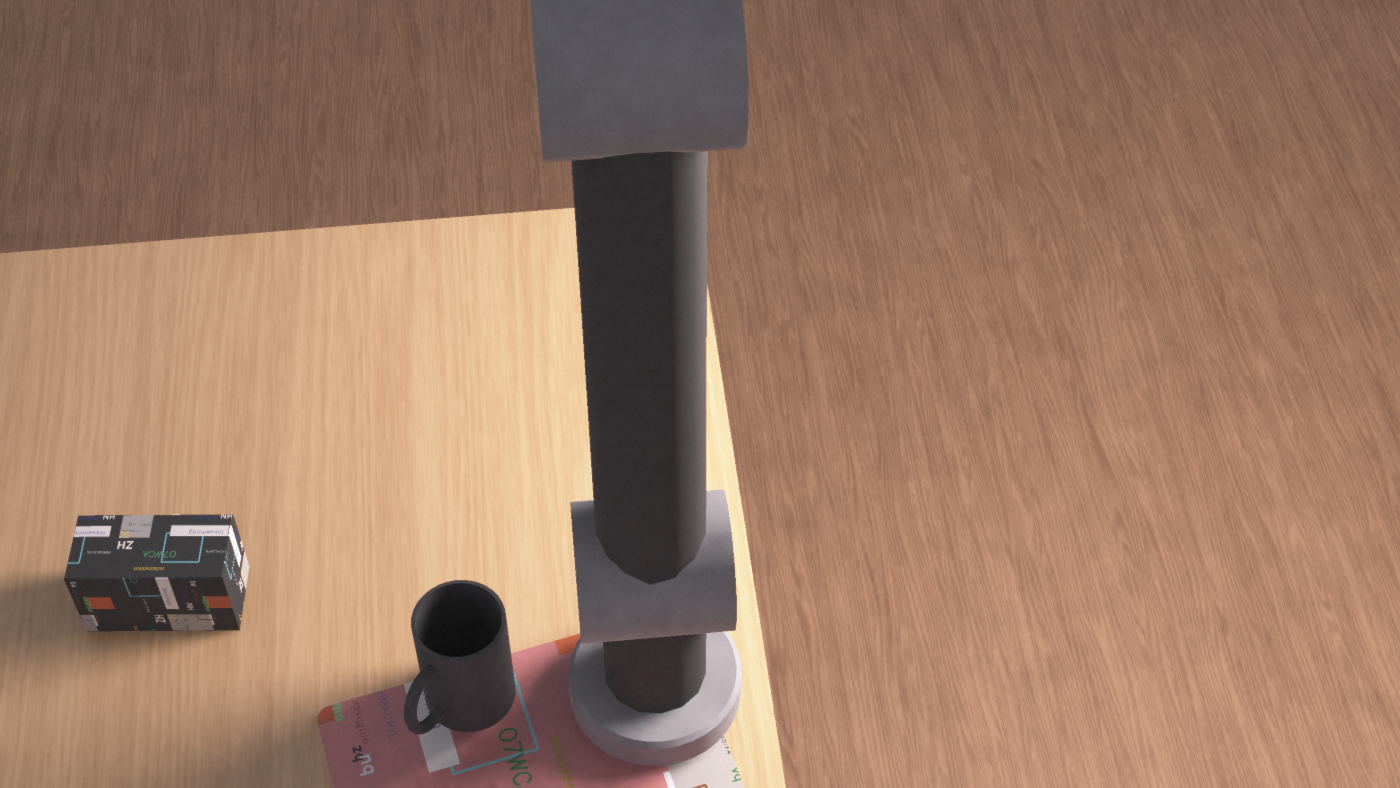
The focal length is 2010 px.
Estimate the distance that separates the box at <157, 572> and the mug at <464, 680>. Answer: 27 cm
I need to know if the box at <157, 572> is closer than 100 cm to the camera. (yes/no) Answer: no
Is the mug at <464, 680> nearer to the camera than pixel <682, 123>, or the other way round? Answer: pixel <682, 123>
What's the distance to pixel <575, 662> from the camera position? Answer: 158 cm
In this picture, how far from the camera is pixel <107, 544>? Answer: 160 cm
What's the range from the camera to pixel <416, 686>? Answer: 150 cm
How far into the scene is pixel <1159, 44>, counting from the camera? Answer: 327 cm
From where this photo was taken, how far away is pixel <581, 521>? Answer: 143 cm
